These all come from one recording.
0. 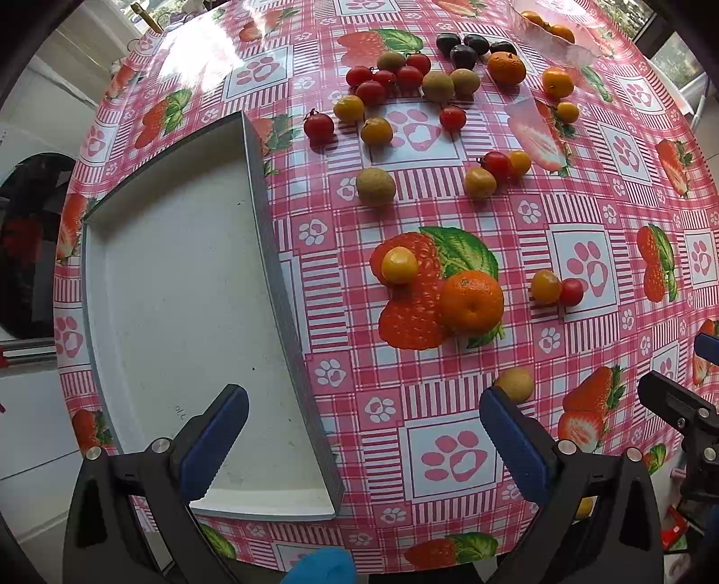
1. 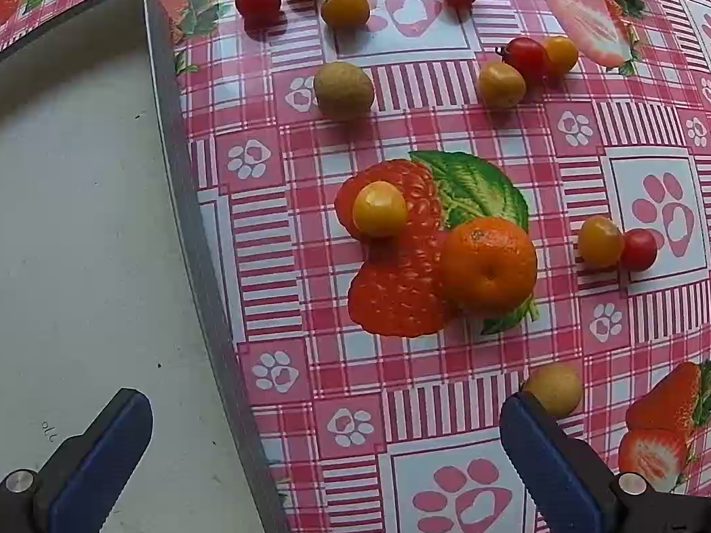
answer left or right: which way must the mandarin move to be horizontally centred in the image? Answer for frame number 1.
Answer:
left
